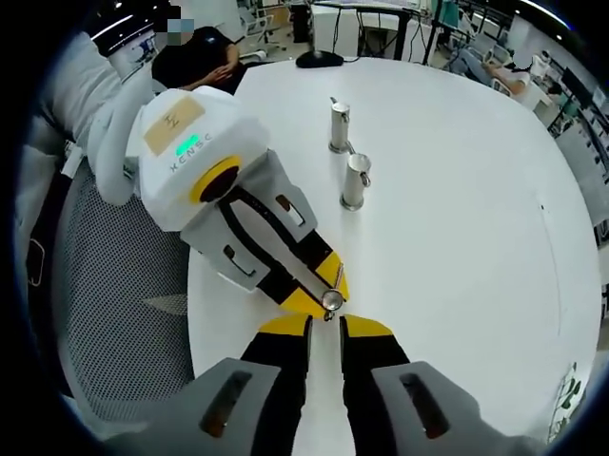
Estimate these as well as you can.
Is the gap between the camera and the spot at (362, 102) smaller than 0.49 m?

yes

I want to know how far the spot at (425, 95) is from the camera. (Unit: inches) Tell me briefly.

The range from the camera to the spot at (425, 95) is 11.8 in.

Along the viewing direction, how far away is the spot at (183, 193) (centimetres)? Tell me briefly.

Along the camera's viewing axis, the spot at (183, 193) is 5.8 cm out.

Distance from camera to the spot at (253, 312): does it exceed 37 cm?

no

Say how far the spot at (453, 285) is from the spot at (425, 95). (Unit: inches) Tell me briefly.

The straight-line distance between the spot at (453, 285) and the spot at (425, 95) is 14.5 in.

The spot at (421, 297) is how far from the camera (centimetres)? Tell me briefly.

The spot at (421, 297) is at a depth of 16.9 cm.

